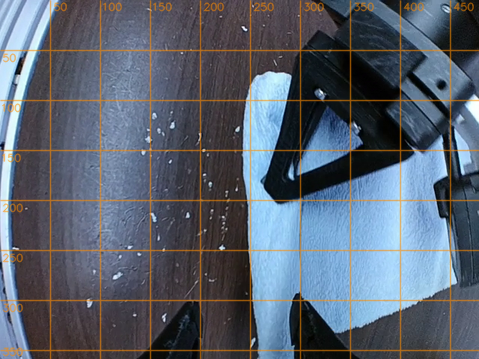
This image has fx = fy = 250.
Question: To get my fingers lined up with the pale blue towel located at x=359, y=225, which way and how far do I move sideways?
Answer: 78 mm right

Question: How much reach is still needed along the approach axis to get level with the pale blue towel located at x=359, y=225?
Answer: ~71 mm

